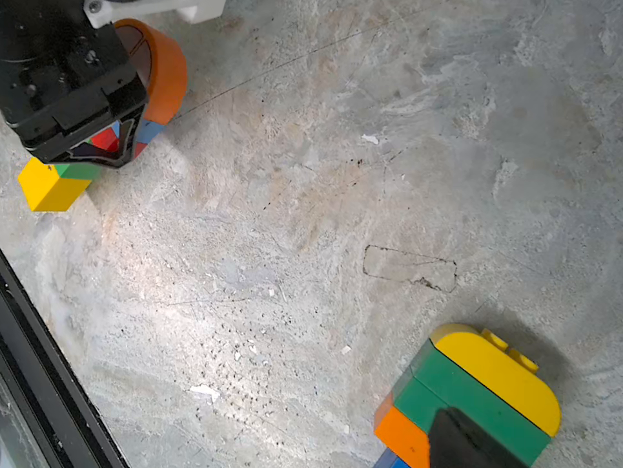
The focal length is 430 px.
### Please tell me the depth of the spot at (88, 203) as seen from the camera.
0.337 metres

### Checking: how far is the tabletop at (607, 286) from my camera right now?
0.295 metres

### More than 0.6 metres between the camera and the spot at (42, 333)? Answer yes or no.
no

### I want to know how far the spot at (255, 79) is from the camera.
0.325 metres

